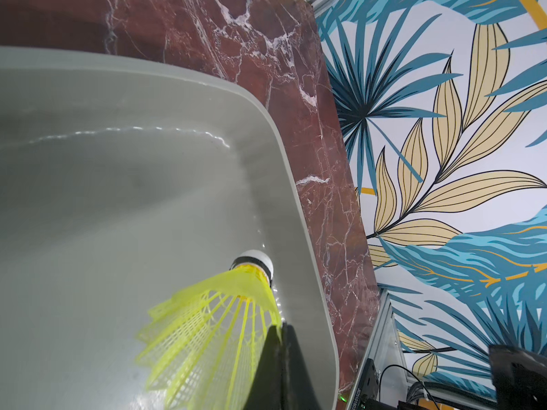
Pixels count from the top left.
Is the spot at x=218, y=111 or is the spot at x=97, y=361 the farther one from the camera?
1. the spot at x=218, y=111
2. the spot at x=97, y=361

1. the spot at x=218, y=111

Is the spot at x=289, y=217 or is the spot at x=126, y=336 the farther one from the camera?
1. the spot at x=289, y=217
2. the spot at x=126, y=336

1. the spot at x=289, y=217

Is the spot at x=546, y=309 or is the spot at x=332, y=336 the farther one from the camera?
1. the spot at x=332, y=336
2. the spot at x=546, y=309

2. the spot at x=546, y=309

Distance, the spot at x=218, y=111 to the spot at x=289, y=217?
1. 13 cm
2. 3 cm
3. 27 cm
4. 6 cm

1. 13 cm

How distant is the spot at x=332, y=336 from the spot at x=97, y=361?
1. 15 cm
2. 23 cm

2. 23 cm

